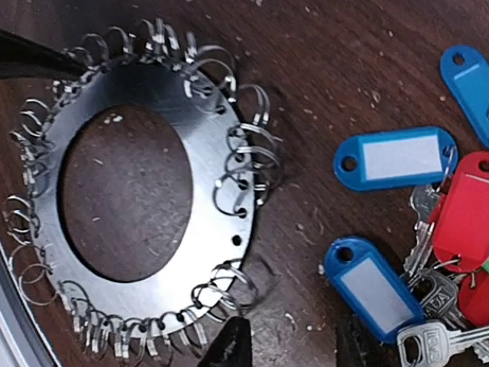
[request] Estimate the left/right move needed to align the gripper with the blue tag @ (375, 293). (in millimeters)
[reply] Just about 31 millimeters right.
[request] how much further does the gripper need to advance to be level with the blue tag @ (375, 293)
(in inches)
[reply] 1.0 inches forward.
